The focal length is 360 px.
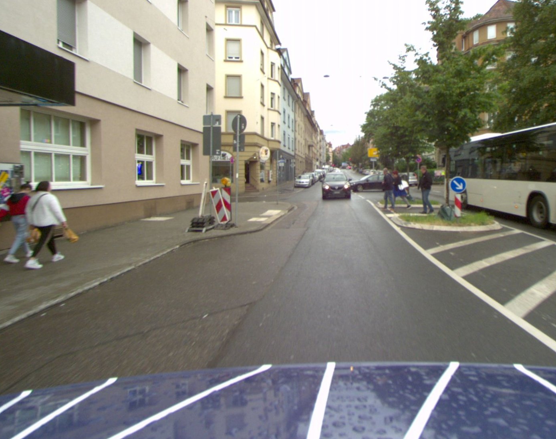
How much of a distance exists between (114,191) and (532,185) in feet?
41.6

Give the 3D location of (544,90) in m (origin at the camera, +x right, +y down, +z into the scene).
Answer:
(16.50, -7.88, 19.54)

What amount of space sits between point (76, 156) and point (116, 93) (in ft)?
8.14

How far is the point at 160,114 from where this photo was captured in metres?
15.0

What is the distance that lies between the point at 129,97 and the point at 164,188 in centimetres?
399

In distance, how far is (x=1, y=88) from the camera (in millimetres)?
5802

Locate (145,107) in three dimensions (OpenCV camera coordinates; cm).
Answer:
(-472, -417, 1395)

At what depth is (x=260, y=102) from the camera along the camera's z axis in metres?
33.0

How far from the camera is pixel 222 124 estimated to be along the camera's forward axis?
31.9 metres

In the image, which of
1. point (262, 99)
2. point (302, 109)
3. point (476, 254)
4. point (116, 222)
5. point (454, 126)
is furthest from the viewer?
point (302, 109)

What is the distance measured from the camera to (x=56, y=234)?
7.41 metres

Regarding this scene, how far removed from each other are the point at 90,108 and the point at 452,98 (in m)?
10.1

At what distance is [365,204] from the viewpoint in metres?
18.8

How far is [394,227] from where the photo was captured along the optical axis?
34.8ft

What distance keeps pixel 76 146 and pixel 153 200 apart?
3.71 m

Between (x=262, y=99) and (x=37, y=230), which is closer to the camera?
(x=37, y=230)

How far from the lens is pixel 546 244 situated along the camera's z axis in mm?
8051

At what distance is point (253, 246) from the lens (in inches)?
365

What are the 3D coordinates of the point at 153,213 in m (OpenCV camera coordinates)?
(-4.62, -0.30, 15.07)

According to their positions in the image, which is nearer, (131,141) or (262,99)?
(131,141)

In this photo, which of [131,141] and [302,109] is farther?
[302,109]

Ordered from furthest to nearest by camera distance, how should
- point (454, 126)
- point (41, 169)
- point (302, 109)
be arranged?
point (302, 109) > point (41, 169) > point (454, 126)

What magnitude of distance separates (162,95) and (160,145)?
6.60 feet
